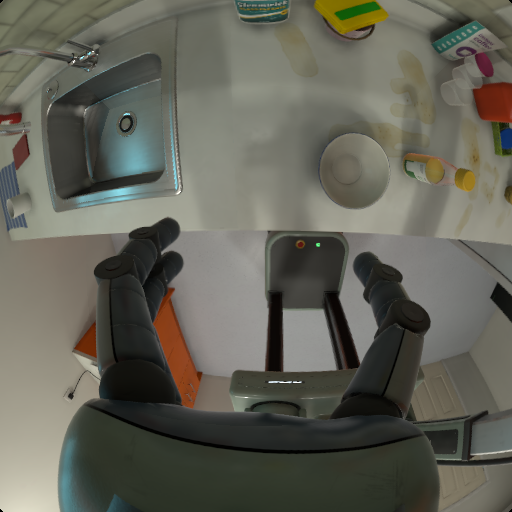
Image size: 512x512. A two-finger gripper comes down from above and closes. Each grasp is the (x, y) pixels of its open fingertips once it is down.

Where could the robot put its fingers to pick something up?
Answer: [[449, 159], [463, 194]]

